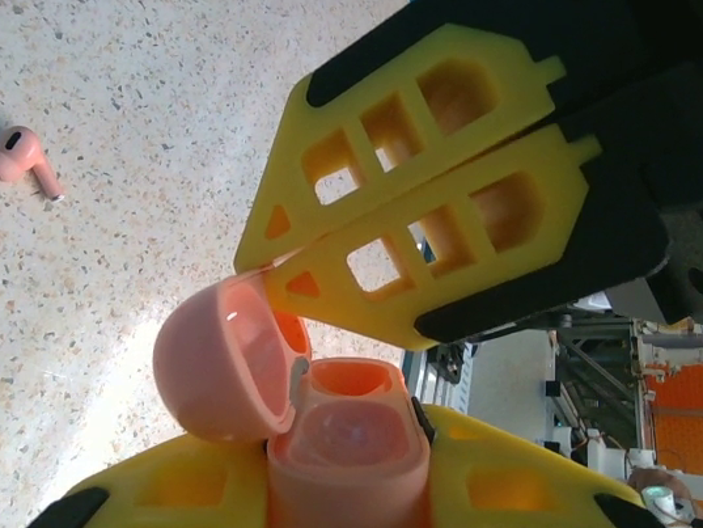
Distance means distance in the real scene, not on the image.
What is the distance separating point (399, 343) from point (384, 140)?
0.04m

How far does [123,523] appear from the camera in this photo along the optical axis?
6.1 cm

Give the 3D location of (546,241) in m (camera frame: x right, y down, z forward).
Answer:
(0.029, -0.003, 0.077)

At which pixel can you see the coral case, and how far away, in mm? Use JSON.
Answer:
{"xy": [348, 465], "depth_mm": 70}

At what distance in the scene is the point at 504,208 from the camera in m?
0.08

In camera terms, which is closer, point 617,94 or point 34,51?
point 617,94

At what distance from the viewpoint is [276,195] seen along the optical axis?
9.0 centimetres

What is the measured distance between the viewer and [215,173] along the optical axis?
0.955ft

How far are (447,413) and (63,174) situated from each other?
20.1 cm

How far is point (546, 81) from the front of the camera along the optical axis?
0.07m

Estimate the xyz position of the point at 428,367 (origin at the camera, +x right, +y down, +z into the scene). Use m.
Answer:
(0.076, 0.102, 0.510)

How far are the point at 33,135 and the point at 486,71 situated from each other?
185 mm

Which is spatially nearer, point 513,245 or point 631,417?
point 513,245

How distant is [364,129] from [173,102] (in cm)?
21.8

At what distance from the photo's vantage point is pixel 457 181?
0.262 ft

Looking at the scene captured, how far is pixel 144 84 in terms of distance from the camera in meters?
0.25

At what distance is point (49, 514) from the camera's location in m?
0.06

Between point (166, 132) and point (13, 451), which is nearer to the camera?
point (13, 451)
